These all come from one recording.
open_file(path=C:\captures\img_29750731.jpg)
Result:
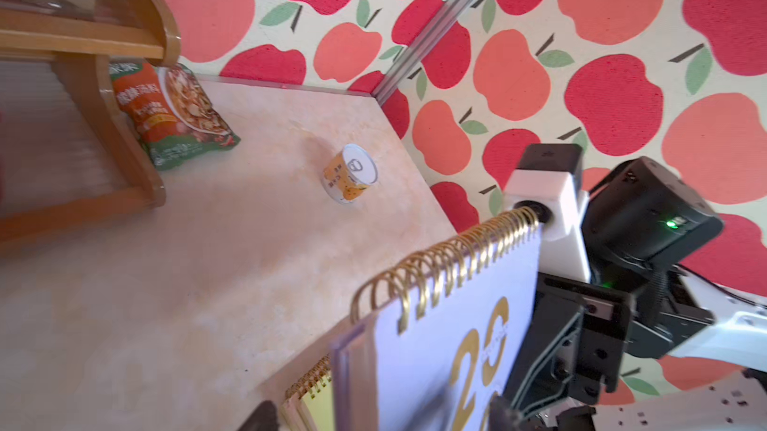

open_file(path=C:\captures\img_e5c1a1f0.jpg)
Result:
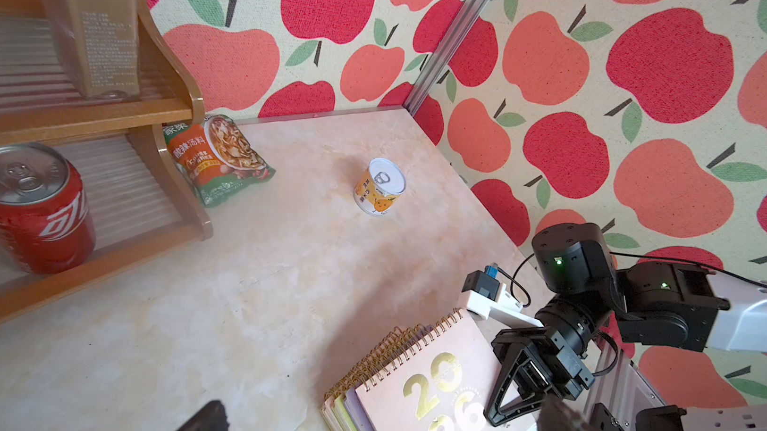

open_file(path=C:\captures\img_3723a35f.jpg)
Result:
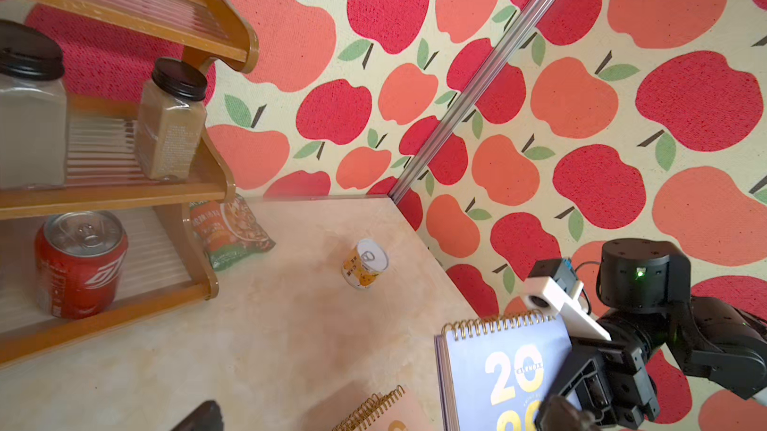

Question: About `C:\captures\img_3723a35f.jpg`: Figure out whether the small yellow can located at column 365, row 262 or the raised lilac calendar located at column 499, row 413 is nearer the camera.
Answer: the raised lilac calendar

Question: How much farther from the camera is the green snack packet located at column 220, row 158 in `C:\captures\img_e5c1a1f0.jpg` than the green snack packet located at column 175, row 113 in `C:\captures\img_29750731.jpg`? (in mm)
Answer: 67 millimeters

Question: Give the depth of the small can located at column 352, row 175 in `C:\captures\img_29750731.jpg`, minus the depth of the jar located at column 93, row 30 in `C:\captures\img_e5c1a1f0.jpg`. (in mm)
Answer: 280 millimeters

